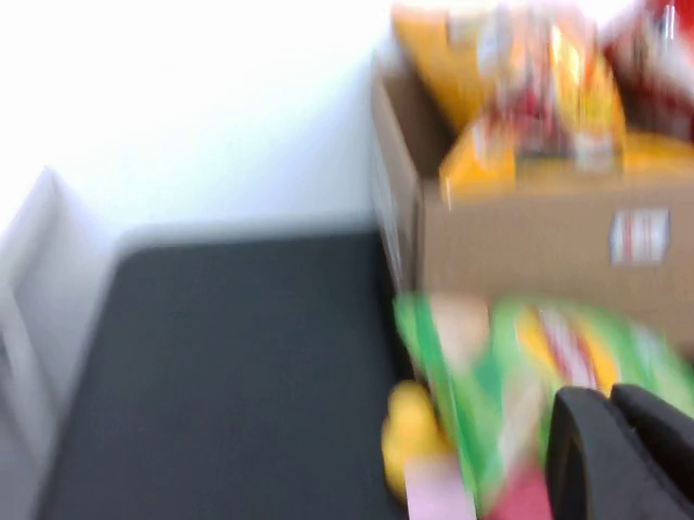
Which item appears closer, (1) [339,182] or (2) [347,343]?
(2) [347,343]

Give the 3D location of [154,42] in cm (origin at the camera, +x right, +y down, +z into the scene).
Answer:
(-15.9, -19.1, 55.5)

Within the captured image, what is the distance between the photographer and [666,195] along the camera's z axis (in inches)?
16.70

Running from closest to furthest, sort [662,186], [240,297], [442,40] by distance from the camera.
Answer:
[662,186] → [442,40] → [240,297]

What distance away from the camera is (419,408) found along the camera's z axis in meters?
0.417

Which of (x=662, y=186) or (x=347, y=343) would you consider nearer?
(x=662, y=186)

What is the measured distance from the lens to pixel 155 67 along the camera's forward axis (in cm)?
56.7

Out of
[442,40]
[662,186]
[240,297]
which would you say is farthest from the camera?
[240,297]

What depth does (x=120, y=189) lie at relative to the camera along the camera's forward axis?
629 millimetres

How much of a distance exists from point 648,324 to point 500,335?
0.564 ft

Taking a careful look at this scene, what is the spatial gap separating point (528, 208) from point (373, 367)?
175mm

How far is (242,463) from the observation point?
0.437 metres

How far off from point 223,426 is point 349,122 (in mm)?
301

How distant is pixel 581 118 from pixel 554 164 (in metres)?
0.032

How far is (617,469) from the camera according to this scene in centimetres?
8.3

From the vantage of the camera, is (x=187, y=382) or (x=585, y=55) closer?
(x=585, y=55)

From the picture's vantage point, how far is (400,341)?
53.3cm

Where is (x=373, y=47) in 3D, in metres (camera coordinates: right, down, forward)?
(0.026, -0.192, 0.569)

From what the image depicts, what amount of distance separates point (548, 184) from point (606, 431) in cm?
34.4

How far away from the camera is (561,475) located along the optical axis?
0.106 m

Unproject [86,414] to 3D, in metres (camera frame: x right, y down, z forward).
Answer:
(-0.185, 0.105, 0.475)

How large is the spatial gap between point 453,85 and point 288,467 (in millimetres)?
297

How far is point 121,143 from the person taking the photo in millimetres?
604
